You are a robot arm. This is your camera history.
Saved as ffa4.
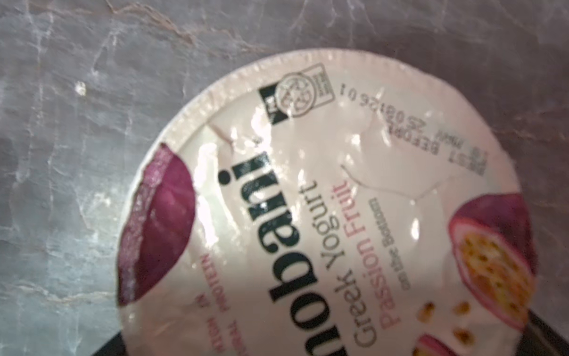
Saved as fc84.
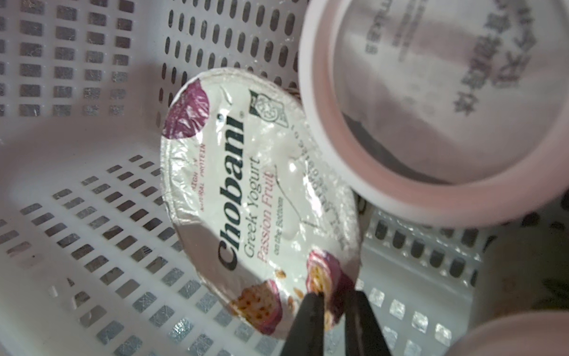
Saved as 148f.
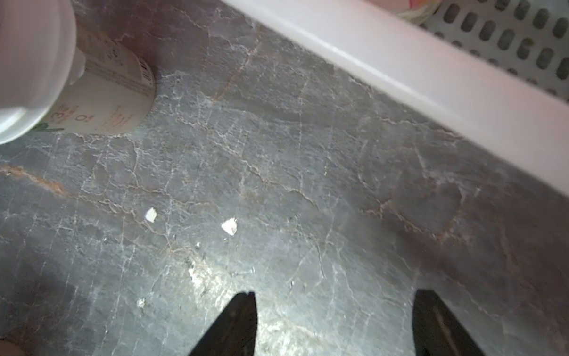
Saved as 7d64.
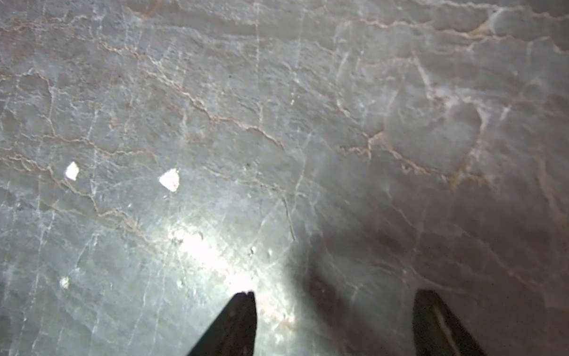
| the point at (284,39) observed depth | 12.0 centimetres |
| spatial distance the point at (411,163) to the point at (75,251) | 14.5 centimetres |
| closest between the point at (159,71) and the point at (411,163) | The point at (411,163) |
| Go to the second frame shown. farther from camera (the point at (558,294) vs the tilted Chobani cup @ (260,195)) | The tilted Chobani cup @ (260,195) |
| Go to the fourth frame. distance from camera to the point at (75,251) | 15.5 centimetres |
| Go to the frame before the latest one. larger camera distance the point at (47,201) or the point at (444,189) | The point at (47,201) |
